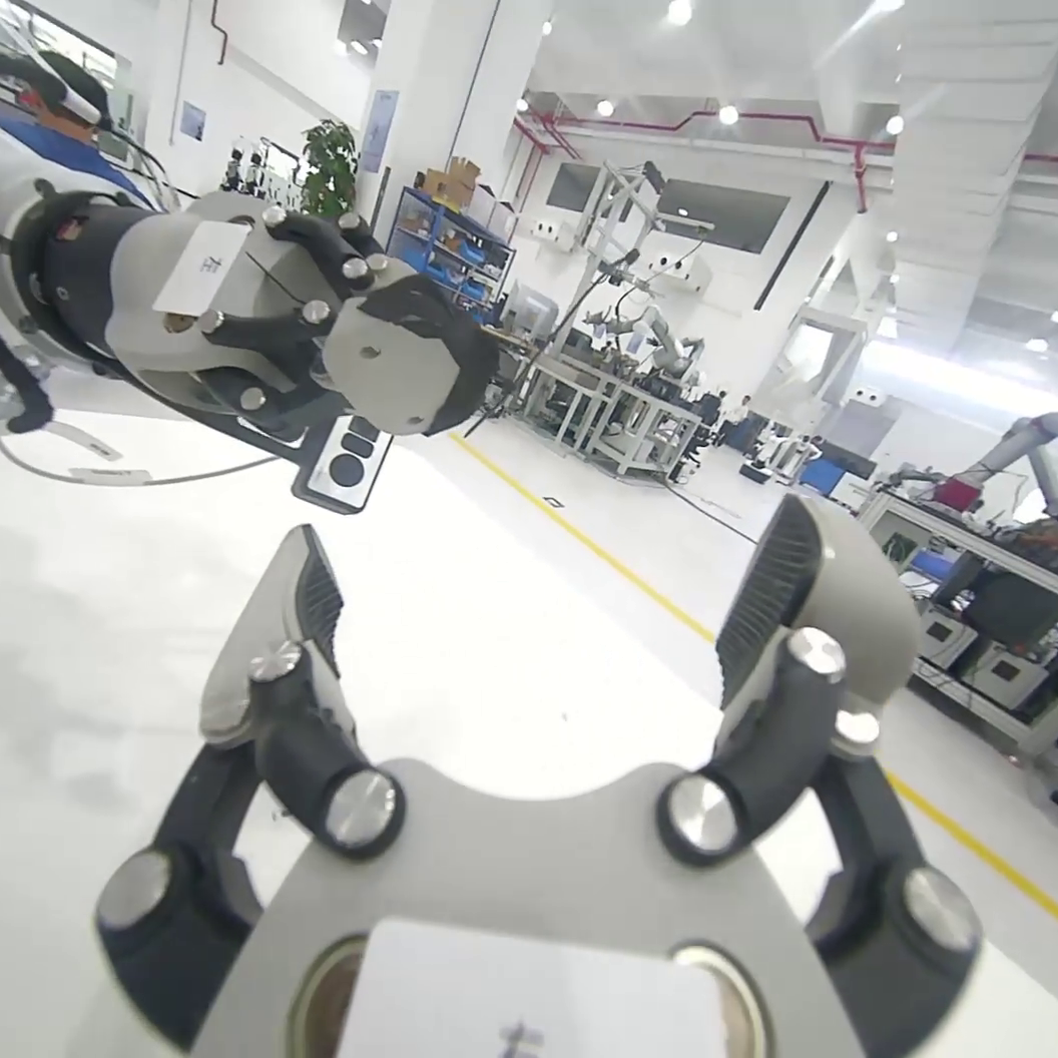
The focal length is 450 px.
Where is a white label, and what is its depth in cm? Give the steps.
Location: (539, 992)
Edges: (354, 988), (720, 988)
Span in pixels = 720 - 354 = 366 px
Real span ~ 3.6 cm
Depth = focal length * real span / span in pixels = 450 * 3.6 / 366 = 4.4 cm
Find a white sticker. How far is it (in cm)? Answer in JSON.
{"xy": [202, 263], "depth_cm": 14.9}
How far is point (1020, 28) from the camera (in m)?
3.12
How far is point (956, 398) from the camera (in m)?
5.48
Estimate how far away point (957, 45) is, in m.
3.45
